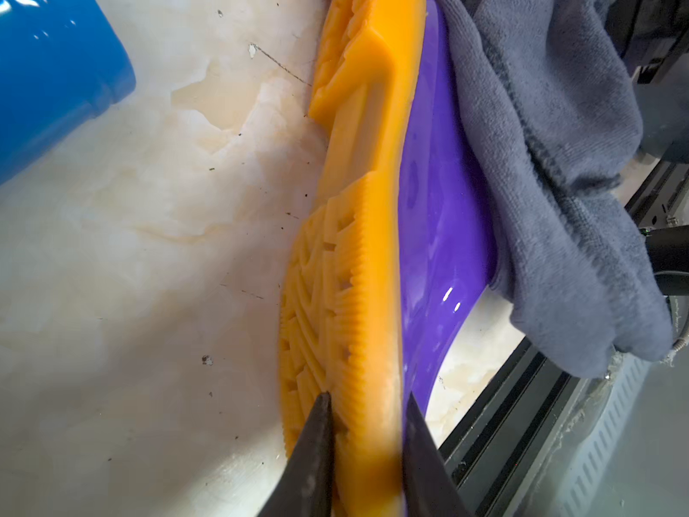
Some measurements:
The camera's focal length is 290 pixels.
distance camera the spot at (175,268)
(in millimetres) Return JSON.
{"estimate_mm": 126}
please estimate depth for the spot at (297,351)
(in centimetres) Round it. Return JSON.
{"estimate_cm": 11}
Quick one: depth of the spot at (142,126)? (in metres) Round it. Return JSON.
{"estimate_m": 0.13}
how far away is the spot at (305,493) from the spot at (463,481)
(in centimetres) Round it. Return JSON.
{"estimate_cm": 17}
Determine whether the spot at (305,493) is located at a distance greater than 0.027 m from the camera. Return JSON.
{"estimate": true}
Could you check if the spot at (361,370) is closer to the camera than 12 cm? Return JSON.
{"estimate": true}
